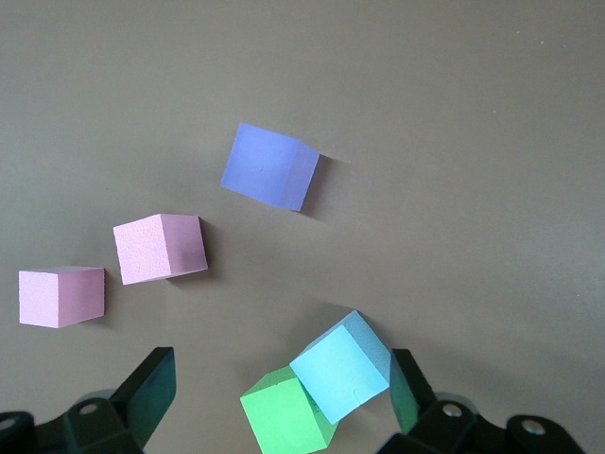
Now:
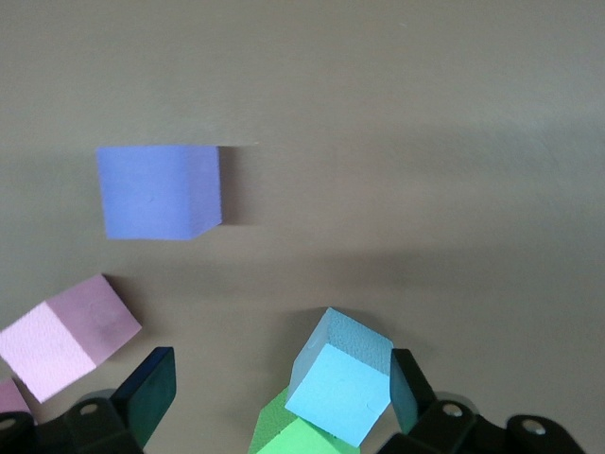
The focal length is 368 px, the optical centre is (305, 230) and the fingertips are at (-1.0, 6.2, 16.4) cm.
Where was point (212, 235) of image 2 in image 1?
[288, 217]
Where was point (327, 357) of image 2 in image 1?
[337, 336]
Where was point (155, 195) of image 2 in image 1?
[265, 167]
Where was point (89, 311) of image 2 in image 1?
[181, 236]
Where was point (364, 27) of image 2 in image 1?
[463, 104]
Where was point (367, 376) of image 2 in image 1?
[362, 366]
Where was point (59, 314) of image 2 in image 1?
[163, 227]
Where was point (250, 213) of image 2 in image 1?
[323, 211]
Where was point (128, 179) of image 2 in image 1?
[251, 150]
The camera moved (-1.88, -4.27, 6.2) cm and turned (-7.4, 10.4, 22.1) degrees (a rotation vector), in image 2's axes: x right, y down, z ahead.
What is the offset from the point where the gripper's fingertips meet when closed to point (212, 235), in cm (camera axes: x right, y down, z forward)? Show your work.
Same point in image 1: (288, 217)
Lens distortion: small
Corrected for the turn = (288, 217) rotated by (7.4, -10.4, -22.1) degrees = (208, 190)
Disparity in y = 190 - 235 = -45 px
Pixels from centre = 190 - 230 = -40 px
Depth = (focal length * move down - pixels from centre * move ahead) / disparity = (368 * (-4.27) - (-40) * 6.2) / (-45) = (-1571.36 - (-248)) / (-45) = -1323.36 / (-45) = 29.4 cm
Right of the camera = (x - centre x) * depth / focal length = (212 - 305) * 29.4 / 368 = -7.4 cm
Down from the camera = (y - centre y) * depth / focal length = (235 - 230) * 29.4 / 368 = 0.4 cm
From the fingertips = (right, down, depth) - fingertips = (-7.4, 0.4, 29.4) - (-1.0, 6.2, 16.4) = (-6.4, -5.8, 13.0) cm
Would closing now pinch that exact spot? no
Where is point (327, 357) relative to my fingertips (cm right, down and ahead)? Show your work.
Same point in image 1: (337, 336)
Lens distortion: small
Corrected for the turn = (337, 336) rotated by (7.4, -10.4, -22.1) degrees = (299, 280)
Disparity in y = 280 - 357 = -77 px
Pixels from centre = 280 - 230 = 50 px
Depth = (focal length * move down - pixels from centre * move ahead) / disparity = (368 * (-4.27) - 50 * 6.2) / (-77) = (-1571.36 - 310) / (-77) = -1881.36 / (-77) = 24.4 cm
Right of the camera = (x - centre x) * depth / focal length = (327 - 305) * 24.4 / 368 = 1.5 cm
Down from the camera = (y - centre y) * depth / focal length = (357 - 230) * 24.4 / 368 = 8.4 cm
From the fingertips = (right, down, depth) - fingertips = (1.5, 8.4, 24.4) - (-1.0, 6.2, 16.4) = (2.5, 2.2, 8.0) cm
Would closing now pinch that exact spot? no
